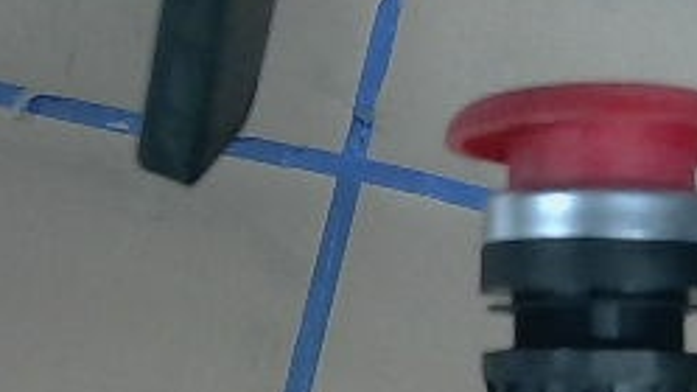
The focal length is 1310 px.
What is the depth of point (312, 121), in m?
0.509
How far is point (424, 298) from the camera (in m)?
0.496
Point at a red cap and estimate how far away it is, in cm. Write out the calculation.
Location: (564, 135)
Opposite edges: (603, 85), (603, 189)
Size in the image = 189 - 85 = 104 px
Actual size ≈ 1.2 cm
Depth = focal length · actual size / size in the image = 1310 · 1.2 / 104 = 15.1 cm
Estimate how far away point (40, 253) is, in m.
0.485
